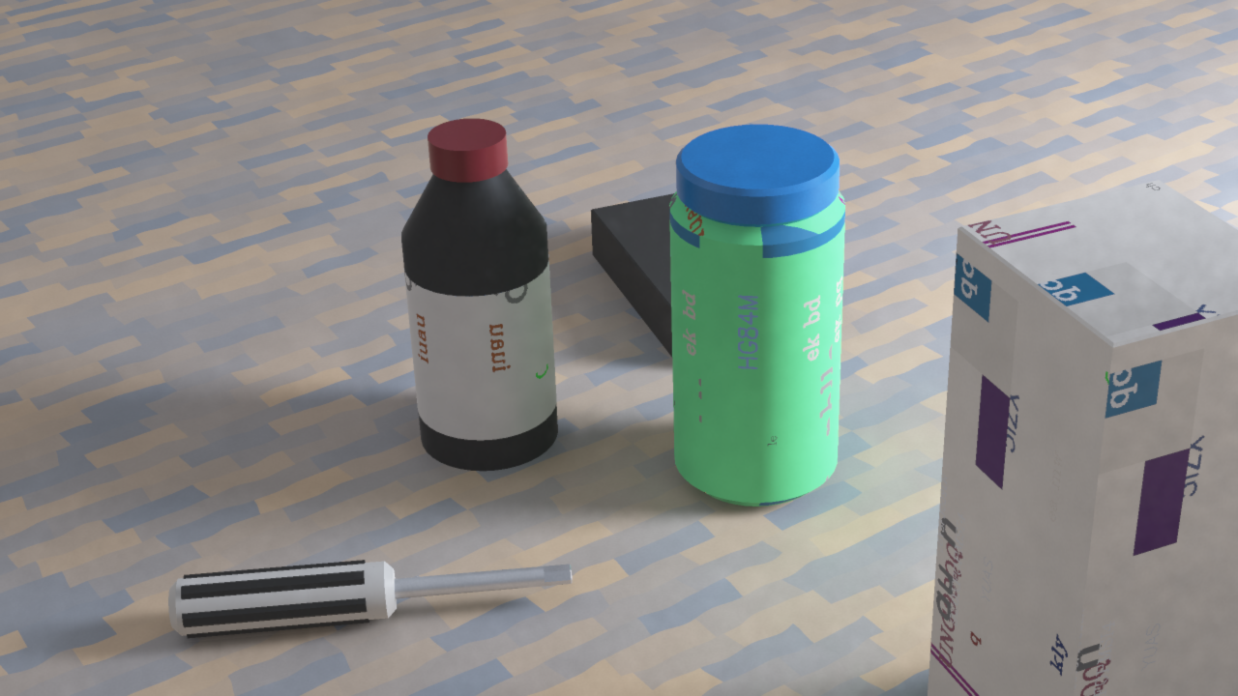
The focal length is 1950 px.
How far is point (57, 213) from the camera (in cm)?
100.3
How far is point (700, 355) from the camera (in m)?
0.729
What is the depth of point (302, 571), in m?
0.699
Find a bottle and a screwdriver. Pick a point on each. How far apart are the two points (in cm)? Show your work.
Bottle: pixel (479, 305), depth ≈ 74.9 cm
Screwdriver: pixel (322, 594), depth ≈ 69.3 cm
Gap in the image plane ≈ 11.6 cm
Depth gap = 74.9 - 69.3 = 5.6 cm
Distance = √(gap in the image plane² + depth gap²) = √(11.6² + 5.6²) = 12.9 cm
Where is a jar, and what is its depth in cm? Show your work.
Position in the image: (756, 312)
Edge pixels: (757, 124), (757, 506)
Size in pixels = 506 - 124 = 382 px
Real size ≈ 14.6 cm
Depth = focal length · real size / size in pixels = 1950 · 14.6 / 382 = 74.5 cm
